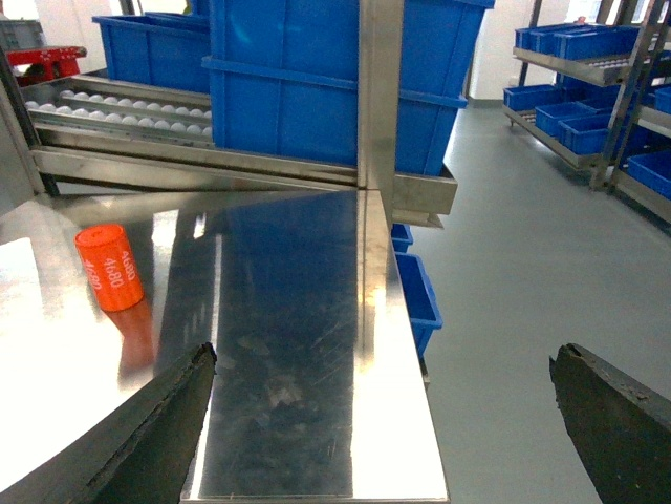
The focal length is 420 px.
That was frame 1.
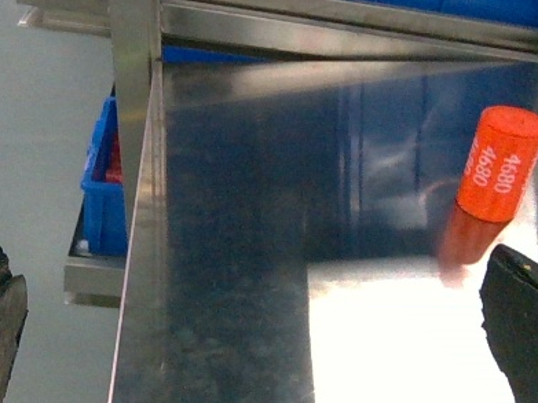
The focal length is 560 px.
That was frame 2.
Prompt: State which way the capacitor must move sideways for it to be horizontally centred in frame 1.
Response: right

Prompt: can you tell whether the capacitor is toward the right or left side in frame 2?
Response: right

